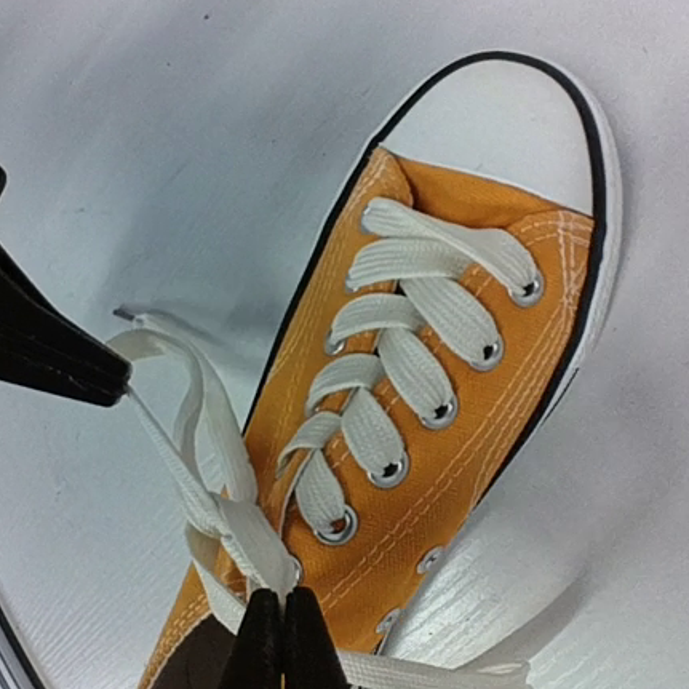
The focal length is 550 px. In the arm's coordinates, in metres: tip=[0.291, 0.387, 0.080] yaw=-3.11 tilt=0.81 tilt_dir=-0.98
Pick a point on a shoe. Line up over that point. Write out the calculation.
Shoe: at (448, 310)
Going straight down, the gripper lands at: (349, 575)
Gap right in the picture ≈ 0.024 m
Gap up in the picture ≈ 0.058 m
Picture right, in the arm's axes = (cos(yaw), sin(yaw)) = (cos(-3.11), sin(-3.11)) = (-1.000, -0.032)
Picture up, in the arm's axes = (-sin(yaw), cos(yaw)) = (0.032, -1.000)
Move = gap right × picture right + gap up × picture up = 0.024 × (-1.000, -0.032) + 0.058 × (0.032, -1.000) = (-0.022, -0.059) m
Goal = tip + move = (0.291, 0.387) + (-0.022, -0.059) = (0.269, 0.328) m
Distance to move = √((-0.022)² + (-0.059)²) = 0.063 m
Lined up to begin with (within 0.02 m)? 0.063 ≥ 0.02, so no
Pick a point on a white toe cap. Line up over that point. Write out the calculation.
White toe cap: at (497, 120)
Going straight down, the gripper lands at: (349, 575)
Gap right in the picture ≈ 0.040 m
Gap up in the picture ≈ 0.106 m
Picture right, in the arm's axes = (cos(yaw), sin(yaw)) = (cos(-3.11), sin(-3.11)) = (-1.000, -0.032)
Picture up, in the arm's axes = (-sin(yaw), cos(yaw)) = (0.032, -1.000)
Move = gap right × picture right + gap up × picture up = 0.040 × (-1.000, -0.032) + 0.106 × (0.032, -1.000) = (-0.037, -0.107) m
Goal = tip + move = (0.291, 0.387) + (-0.037, -0.107) = (0.254, 0.280) m
Distance to move = √((-0.037)² + (-0.107)²) = 0.113 m
Lined up to begin with (within 0.02 m)? 0.113 ≥ 0.02, so no
